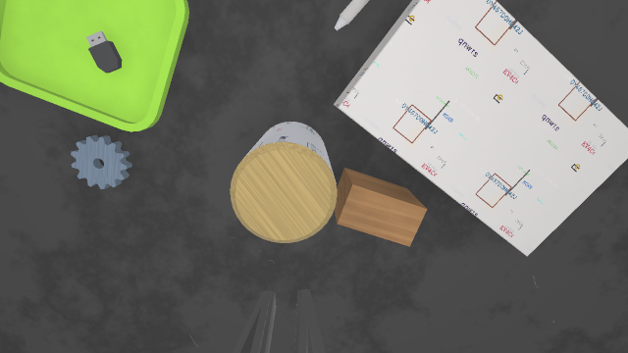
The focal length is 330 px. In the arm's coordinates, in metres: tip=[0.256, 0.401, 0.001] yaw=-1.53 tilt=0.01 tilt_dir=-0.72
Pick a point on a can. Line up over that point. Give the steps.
Can: pixel (285, 184)
Spot straight below the gripper: (296, 198)
Gap right in the image ≈ -0.007 m
Gap up in the image ≈ 0.009 m
Image right, in the arm's axes = (cos(yaw), sin(yaw)) = (cos(-1.53), sin(-1.53)) = (0.041, -0.999)
Image up, in the arm's axes = (-sin(yaw), cos(yaw)) = (0.999, 0.041)
Move = gap right × image right + gap up × image up = -0.007 × (0.041, -0.999) + 0.009 × (0.999, 0.041) = (0.009, 0.007) m
New position = tip + move = (0.256, 0.401) + (0.009, 0.007) = (0.265, 0.408) m
Distance to move = √(0.009² + 0.007²) = 0.011 m
Lined up before moving (within 0.02 m)? 0.011 < 0.02, so yes
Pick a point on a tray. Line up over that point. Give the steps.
Tray: pixel (69, 67)
Spot straight below the gripper: (296, 198)
Gap right in the image ≈ -0.199 m
Gap up in the image ≈ 0.089 m
Image right, in the arm's axes = (cos(yaw), sin(yaw)) = (cos(-1.53), sin(-1.53)) = (0.041, -0.999)
Image up, in the arm's axes = (-sin(yaw), cos(yaw)) = (0.999, 0.041)
Move = gap right × image right + gap up × image up = -0.199 × (0.041, -0.999) + 0.089 × (0.999, 0.041) = (0.081, 0.202) m
New position = tip + move = (0.256, 0.401) + (0.081, 0.202) = (0.337, 0.603) m
Distance to move = √(0.081² + 0.202²) = 0.218 m
Lined up before moving (within 0.02 m)? 0.218 ≥ 0.02, so no
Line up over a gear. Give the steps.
Gear: pixel (93, 165)
Spot straight below the gripper: (296, 198)
Gap right in the image ≈ -0.192 m
Gap up in the image ≈ 0.002 m
Image right, in the arm's axes = (cos(yaw), sin(yaw)) = (cos(-1.53), sin(-1.53)) = (0.041, -0.999)
Image up, in the arm's axes = (-sin(yaw), cos(yaw)) = (0.999, 0.041)
Move = gap right × image right + gap up × image up = -0.192 × (0.041, -0.999) + 0.002 × (0.999, 0.041) = (-0.006, 0.192) m
New position = tip + move = (0.256, 0.401) + (-0.006, 0.192) = (0.250, 0.593) m
Distance to move = √((-0.006)² + 0.192²) = 0.192 m
Lined up before moving (within 0.02 m)? 0.192 ≥ 0.02, so no
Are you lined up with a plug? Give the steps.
Plug: pixel (104, 53)
Spot straight below the gripper: (296, 198)
Gap right in the image ≈ -0.160 m
Gap up in the image ≈ 0.099 m
Image right, in the arm's axes = (cos(yaw), sin(yaw)) = (cos(-1.53), sin(-1.53)) = (0.041, -0.999)
Image up, in the arm's axes = (-sin(yaw), cos(yaw)) = (0.999, 0.041)
Move = gap right × image right + gap up × image up = -0.160 × (0.041, -0.999) + 0.099 × (0.999, 0.041) = (0.092, 0.164) m
New position = tip + move = (0.256, 0.401) + (0.092, 0.164) = (0.348, 0.565) m
Distance to move = √(0.092² + 0.164²) = 0.188 m
Lined up (within 0.02 m)? 0.188 ≥ 0.02, so no
